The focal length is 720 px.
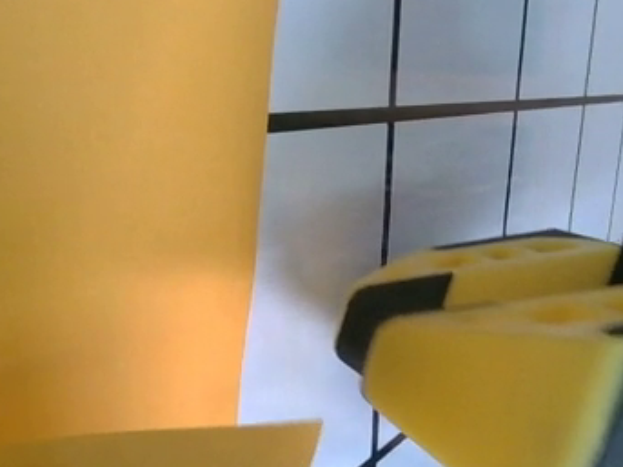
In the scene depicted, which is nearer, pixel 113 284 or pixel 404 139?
pixel 113 284

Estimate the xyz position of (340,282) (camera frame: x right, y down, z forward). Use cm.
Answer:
(0.7, 1.2, 18.1)

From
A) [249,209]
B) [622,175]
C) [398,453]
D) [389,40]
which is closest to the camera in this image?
[249,209]

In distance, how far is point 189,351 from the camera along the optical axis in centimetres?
13.5

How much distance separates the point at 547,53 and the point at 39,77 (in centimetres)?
24.0

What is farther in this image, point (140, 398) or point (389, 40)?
point (389, 40)

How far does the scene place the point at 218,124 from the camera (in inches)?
5.27

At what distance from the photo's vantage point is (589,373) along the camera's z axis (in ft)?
0.342

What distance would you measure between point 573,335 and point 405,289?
4.4 cm

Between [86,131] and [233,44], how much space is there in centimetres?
3.8

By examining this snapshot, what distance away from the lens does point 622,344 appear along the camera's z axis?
0.340 ft

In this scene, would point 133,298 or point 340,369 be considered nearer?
point 133,298

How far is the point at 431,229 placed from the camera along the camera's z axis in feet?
0.734

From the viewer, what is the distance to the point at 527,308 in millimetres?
125

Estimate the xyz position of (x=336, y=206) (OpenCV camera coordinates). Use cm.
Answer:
(0.6, -0.6, 17.4)

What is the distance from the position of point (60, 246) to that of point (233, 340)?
0.162ft

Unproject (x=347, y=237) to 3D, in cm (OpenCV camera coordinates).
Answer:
(0.9, 0.1, 18.1)

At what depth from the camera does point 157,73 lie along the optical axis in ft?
0.392

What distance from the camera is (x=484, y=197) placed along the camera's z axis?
25.9 centimetres

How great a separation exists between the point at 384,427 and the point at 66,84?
0.149 meters

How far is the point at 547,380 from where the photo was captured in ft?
0.352

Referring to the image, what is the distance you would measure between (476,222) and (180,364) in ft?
0.496

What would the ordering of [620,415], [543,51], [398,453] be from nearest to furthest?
[620,415] < [398,453] < [543,51]
